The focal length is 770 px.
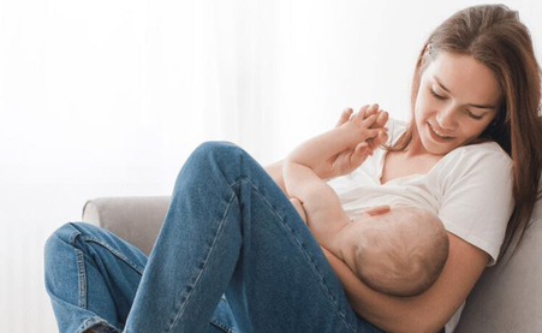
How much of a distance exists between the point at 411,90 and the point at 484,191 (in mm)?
388

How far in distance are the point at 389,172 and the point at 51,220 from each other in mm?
1527

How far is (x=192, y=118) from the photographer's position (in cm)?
303

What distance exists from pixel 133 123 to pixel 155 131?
3.5 inches

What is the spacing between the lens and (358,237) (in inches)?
51.1

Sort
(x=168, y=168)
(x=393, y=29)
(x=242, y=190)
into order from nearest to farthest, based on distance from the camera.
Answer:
(x=242, y=190)
(x=393, y=29)
(x=168, y=168)

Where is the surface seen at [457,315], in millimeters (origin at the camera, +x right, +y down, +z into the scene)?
(335, 268, 1404)

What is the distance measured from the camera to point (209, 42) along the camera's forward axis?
9.97 feet

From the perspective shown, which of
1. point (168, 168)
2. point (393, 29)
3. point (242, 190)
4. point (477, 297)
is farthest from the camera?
point (168, 168)

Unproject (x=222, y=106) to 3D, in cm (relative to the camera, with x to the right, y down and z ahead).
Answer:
(-20, -24, 311)

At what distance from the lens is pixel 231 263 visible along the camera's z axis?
114 centimetres

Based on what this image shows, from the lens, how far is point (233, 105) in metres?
3.14

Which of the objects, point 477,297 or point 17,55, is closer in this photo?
point 477,297

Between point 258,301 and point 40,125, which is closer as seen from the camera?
point 258,301

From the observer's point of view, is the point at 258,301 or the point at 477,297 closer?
the point at 258,301

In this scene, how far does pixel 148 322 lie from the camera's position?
1.09 m

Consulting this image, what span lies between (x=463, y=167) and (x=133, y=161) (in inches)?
66.8

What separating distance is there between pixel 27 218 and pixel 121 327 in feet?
4.54

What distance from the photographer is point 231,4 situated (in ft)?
10.1

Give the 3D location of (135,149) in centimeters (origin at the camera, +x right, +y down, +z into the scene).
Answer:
(-51, -6, 288)

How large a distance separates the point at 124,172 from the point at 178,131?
0.27 metres

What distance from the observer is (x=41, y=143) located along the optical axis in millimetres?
2714

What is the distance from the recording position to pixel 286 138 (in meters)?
3.21
